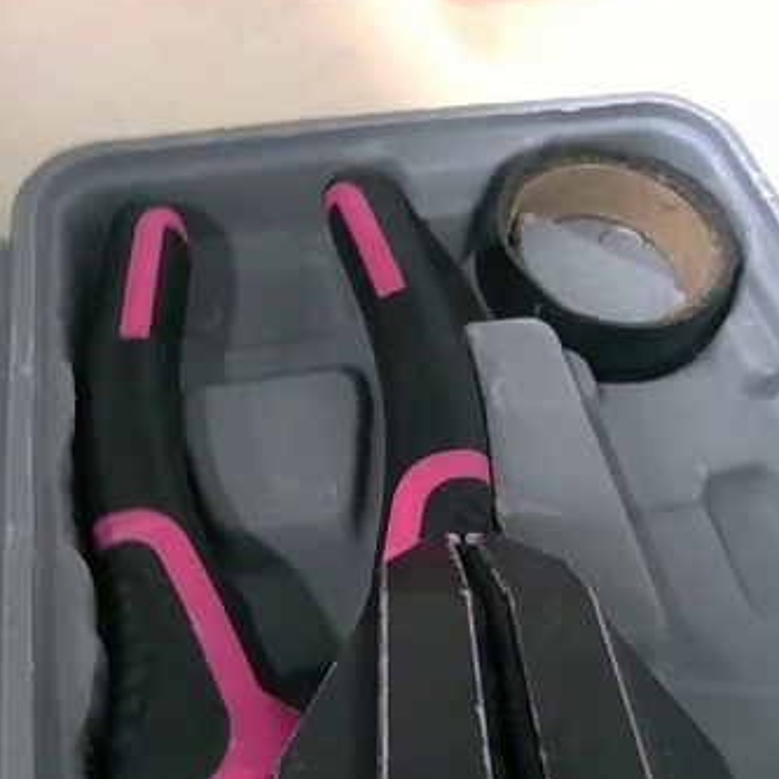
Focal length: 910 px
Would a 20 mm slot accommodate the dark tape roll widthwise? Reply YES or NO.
NO

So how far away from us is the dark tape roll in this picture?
Approx. 128 mm

